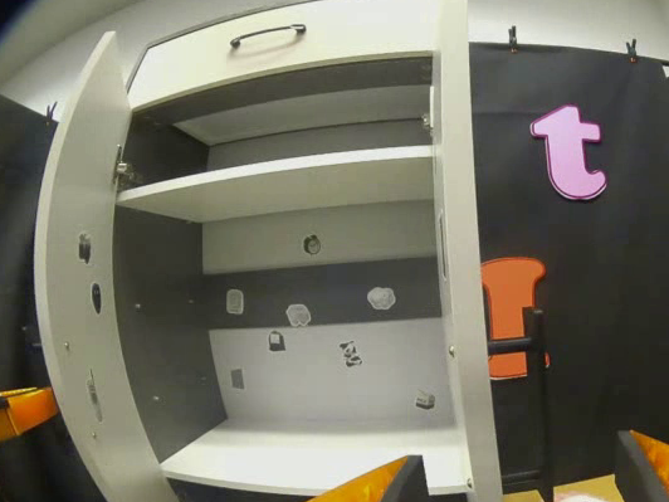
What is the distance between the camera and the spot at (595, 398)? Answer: ~33.6 cm
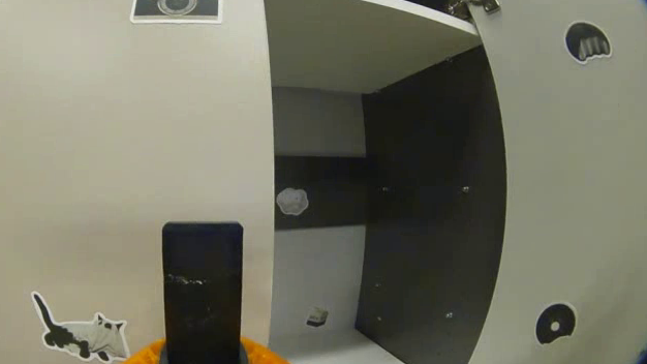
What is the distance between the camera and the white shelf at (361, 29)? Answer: ~29.2 cm
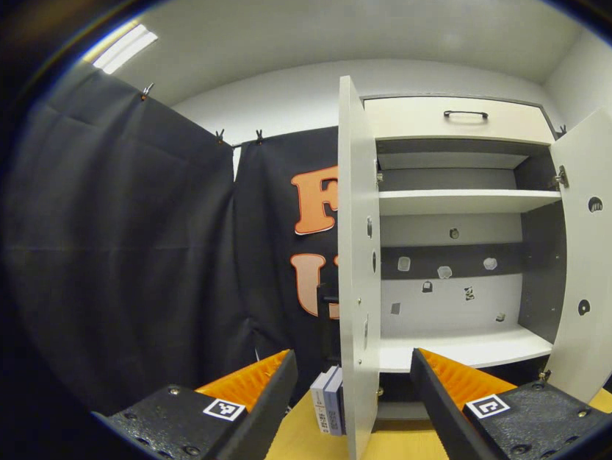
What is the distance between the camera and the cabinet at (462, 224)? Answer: ~49.0 cm
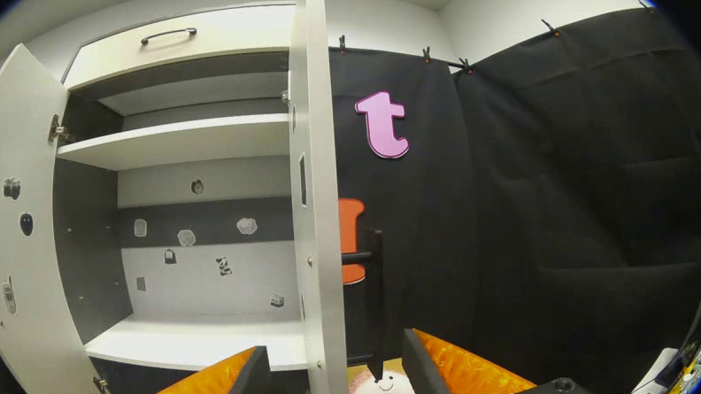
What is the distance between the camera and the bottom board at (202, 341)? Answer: ~18.9 cm
